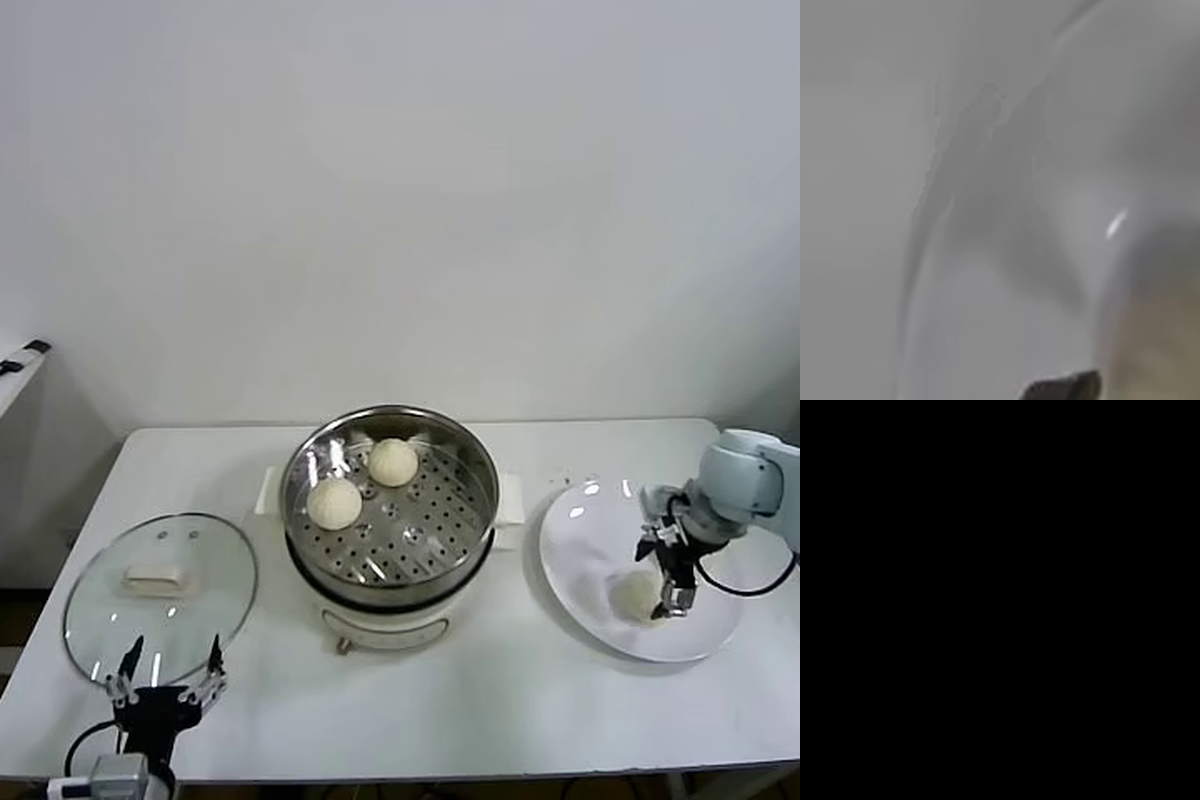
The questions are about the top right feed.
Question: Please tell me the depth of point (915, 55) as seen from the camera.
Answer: roughly 10.6 inches

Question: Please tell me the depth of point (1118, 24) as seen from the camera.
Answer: roughly 9.4 inches

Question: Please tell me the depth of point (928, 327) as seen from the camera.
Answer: roughly 10.2 inches

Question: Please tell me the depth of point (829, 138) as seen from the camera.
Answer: roughly 10.9 inches

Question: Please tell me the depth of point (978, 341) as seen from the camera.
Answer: roughly 10.1 inches

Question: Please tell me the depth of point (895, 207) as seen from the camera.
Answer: roughly 10.6 inches

